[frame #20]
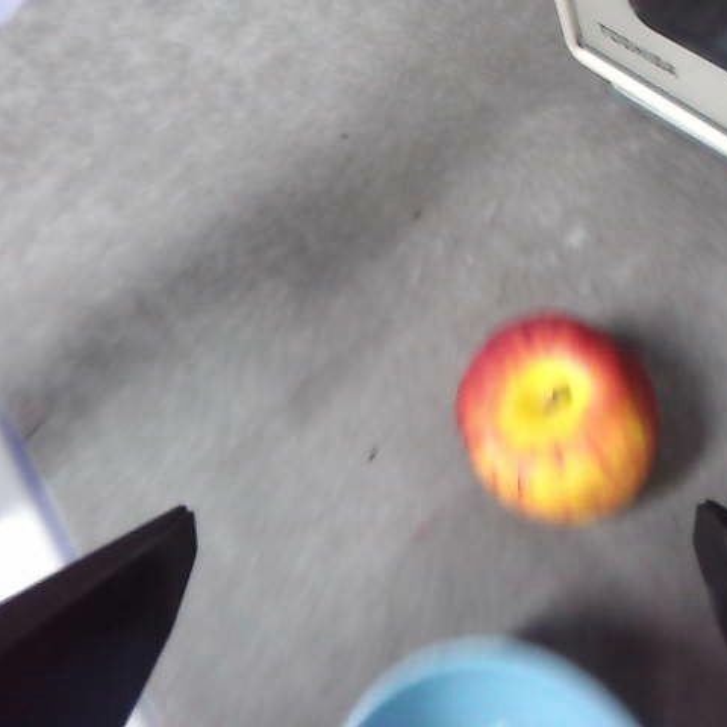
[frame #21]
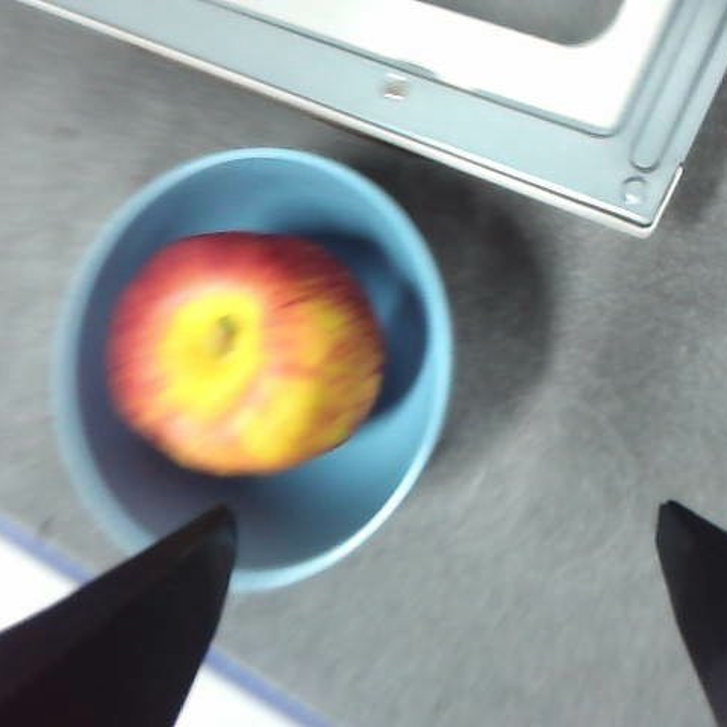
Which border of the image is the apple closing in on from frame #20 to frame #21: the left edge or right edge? Left edge
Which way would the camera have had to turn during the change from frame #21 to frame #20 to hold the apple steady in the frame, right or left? Right
